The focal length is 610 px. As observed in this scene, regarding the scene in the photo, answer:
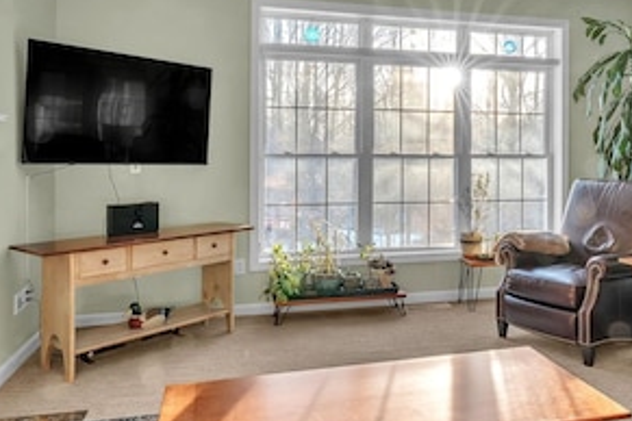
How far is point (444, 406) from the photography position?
1.90m

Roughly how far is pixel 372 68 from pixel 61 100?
2.17 metres

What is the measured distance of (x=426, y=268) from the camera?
15.7ft

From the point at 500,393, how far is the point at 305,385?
25.3 inches

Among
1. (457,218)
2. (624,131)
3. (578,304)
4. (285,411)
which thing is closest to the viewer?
(285,411)

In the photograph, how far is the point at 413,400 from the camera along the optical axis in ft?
6.43

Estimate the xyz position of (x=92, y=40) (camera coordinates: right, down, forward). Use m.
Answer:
(-1.46, -1.16, 4.22)

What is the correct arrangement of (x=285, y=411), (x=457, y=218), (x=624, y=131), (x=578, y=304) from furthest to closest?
1. (x=457, y=218)
2. (x=624, y=131)
3. (x=578, y=304)
4. (x=285, y=411)

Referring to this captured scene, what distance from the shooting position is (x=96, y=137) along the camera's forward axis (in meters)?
3.71

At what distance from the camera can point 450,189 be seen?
484 cm

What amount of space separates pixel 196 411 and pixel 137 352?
2.04 meters

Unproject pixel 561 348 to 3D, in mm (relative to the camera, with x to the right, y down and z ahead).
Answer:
(1487, 821, 3598)

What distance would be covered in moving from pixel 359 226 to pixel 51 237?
2.08 metres

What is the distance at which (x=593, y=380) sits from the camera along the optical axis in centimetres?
307

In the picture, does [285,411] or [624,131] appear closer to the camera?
[285,411]

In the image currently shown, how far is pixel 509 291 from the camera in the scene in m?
3.73

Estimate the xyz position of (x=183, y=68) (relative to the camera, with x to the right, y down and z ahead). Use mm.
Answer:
(-829, -931, 4003)

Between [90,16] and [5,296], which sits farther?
[90,16]

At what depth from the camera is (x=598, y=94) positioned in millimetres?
4721

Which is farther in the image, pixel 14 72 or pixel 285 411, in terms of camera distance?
pixel 14 72

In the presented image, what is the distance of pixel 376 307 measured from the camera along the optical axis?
467cm

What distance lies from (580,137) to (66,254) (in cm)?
392

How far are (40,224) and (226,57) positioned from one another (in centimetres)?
160
